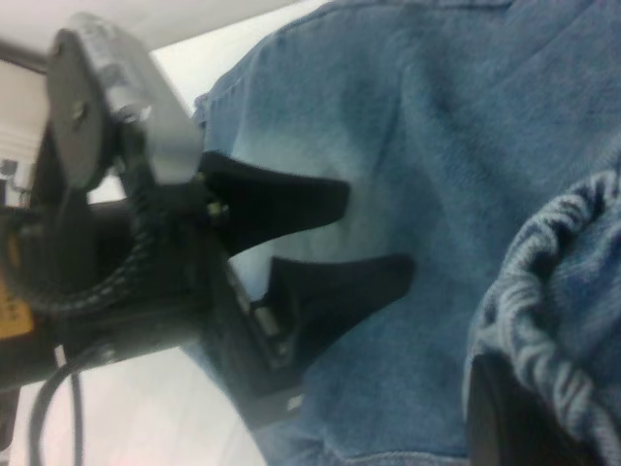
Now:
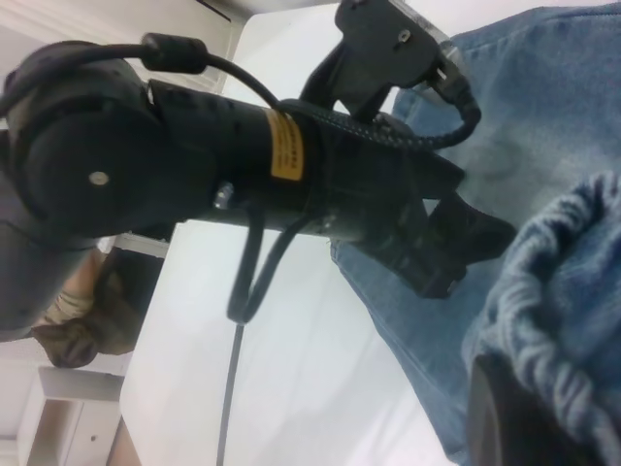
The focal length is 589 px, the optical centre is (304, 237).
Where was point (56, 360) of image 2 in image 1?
out of view
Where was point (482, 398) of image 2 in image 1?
on the gripper
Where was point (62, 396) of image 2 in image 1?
out of view
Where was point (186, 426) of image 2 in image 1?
out of view
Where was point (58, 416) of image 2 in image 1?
out of view
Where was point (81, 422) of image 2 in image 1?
out of view
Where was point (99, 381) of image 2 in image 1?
out of view
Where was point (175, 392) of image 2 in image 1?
out of view
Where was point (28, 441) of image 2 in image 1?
out of view
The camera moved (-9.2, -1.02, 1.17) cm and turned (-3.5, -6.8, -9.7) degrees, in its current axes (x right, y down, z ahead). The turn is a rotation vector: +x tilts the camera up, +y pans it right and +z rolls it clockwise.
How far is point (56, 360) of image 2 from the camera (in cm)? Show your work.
Match in image 1: out of view, so can't triangulate
Depth ≈ 188.6 cm
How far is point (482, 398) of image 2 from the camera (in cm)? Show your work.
Match in image 1: it moves with the camera, so can't triangulate
Depth ≈ 11.4 cm
